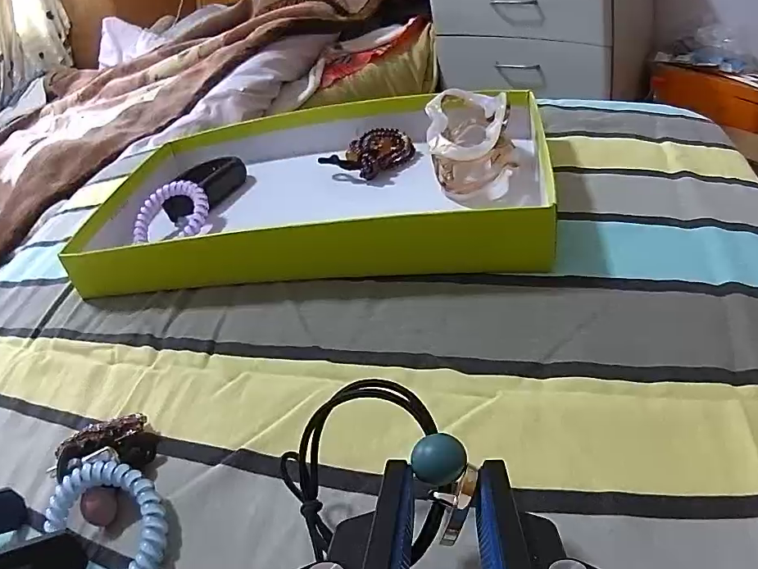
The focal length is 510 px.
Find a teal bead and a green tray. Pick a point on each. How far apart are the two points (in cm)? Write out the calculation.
Teal bead: pixel (438, 455), depth ~ 11.1 cm
Green tray: pixel (313, 254), depth ~ 21.7 cm
Gap across the image ~ 8.6 cm
Depth gap = 21.7 - 11.1 = 10.6 cm
Straight-line distance = sqrt(gap across the image**2 + depth gap**2) = sqrt(8.6**2 + 10.6**2) = 13.6 cm
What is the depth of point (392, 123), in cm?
31.3
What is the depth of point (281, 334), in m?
0.21
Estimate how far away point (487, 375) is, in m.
0.18
